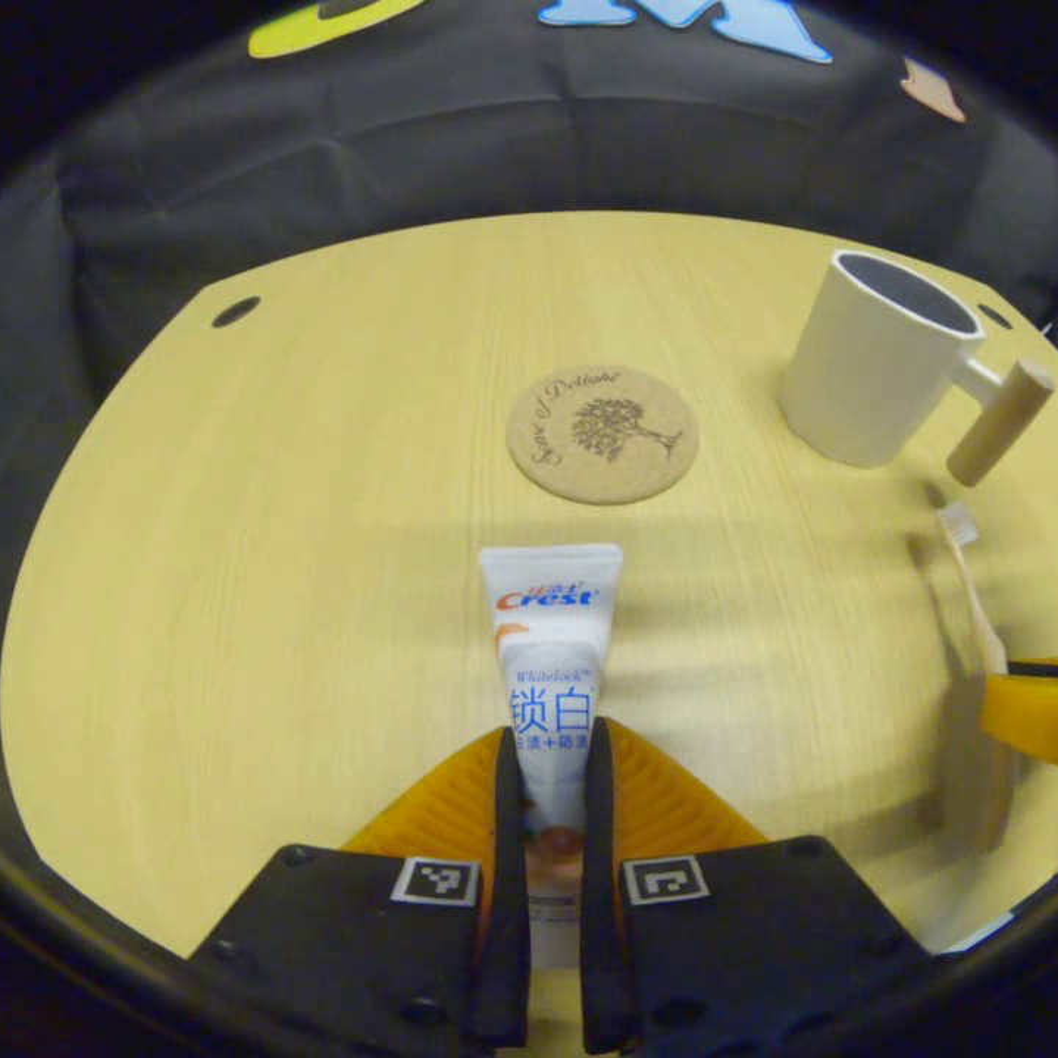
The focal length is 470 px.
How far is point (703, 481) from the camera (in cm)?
22.0
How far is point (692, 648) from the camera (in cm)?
17.7
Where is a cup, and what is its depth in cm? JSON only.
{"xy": [888, 335], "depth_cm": 14.5}
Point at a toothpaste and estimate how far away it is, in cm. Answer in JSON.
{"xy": [548, 582], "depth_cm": 14.6}
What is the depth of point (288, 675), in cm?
17.5
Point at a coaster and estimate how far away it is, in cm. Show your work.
Location: (601, 423)
Opposite edges: (507, 434), (697, 434)
Size in pixels = 697 - 507 = 190 px
True size: about 9.9 cm
Depth = focal length * true size / size in pixels = 470 * 9.9 / 190 = 24.5 cm
